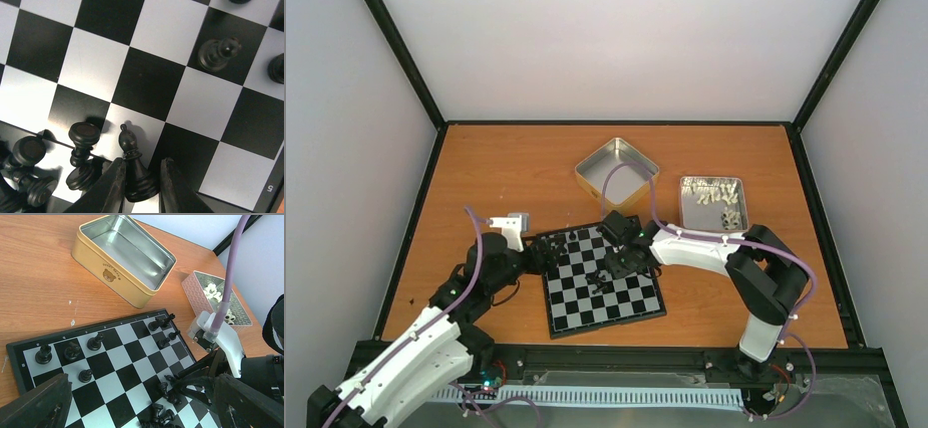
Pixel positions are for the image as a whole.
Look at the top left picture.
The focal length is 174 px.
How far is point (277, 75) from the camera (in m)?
0.084
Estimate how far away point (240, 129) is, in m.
0.093
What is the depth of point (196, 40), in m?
0.089
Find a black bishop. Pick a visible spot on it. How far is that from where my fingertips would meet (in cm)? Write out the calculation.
Where the fingertips would meet: at (144, 164), depth ~ 9.6 cm
Black bishop: at (133, 166), depth ~ 8.8 cm
Forward = object depth - fingertip depth = 8.8 - 9.6 = -0.8 cm
Right of the fingertips ~ -0.6 cm
Down from the fingertips ~ -0.2 cm
Straight-line distance = sqrt(forward**2 + right**2 + down**2) = sqrt((-0.8)**2 + (-0.6)**2 + (-0.2)**2) = 1.0 cm
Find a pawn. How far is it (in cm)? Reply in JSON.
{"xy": [214, 53], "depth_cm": 7.9}
